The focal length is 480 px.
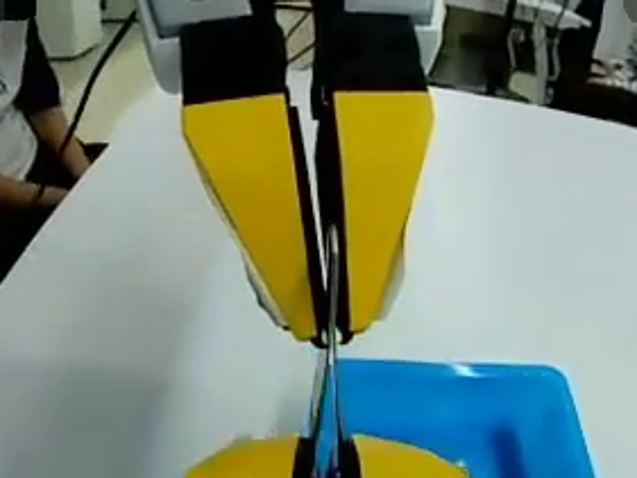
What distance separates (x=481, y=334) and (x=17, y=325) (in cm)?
31.1

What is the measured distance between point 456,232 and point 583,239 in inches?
5.24

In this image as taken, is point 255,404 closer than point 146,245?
Yes

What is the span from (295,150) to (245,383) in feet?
0.661

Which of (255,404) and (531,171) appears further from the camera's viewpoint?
(531,171)

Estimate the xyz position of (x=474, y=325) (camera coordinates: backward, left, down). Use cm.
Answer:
(-31.1, -10.6, 5.9)

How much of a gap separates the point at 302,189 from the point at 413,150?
0.023m

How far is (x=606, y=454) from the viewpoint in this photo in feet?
0.755

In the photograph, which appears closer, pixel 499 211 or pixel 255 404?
pixel 255 404

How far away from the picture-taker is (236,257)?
0.346 m

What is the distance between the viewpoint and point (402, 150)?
9.2 centimetres

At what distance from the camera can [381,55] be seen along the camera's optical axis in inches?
3.85

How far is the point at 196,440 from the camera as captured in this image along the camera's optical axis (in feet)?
0.752

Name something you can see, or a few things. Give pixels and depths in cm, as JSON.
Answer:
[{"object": "container", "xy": [522, 429], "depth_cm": 23.1}]

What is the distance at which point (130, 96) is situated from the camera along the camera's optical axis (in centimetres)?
231.6

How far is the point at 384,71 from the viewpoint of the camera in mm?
96

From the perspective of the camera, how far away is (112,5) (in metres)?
3.359

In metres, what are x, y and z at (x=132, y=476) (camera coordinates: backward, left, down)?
(-0.207, 0.094, 0.120)
